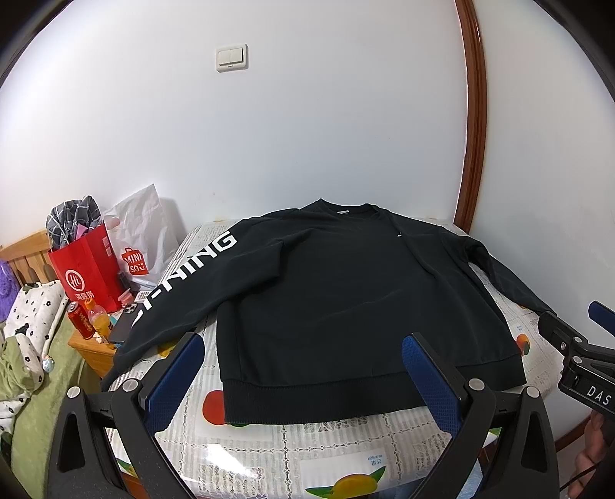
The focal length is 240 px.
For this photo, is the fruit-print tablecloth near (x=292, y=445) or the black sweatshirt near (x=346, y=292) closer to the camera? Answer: The fruit-print tablecloth
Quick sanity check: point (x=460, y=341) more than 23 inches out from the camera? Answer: No
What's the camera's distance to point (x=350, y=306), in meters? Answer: Around 0.372 meters
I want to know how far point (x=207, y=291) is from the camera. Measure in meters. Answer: Around 0.387 meters
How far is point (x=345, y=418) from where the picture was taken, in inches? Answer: Around 8.6 inches
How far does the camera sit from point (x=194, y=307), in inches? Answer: Around 14.3 inches
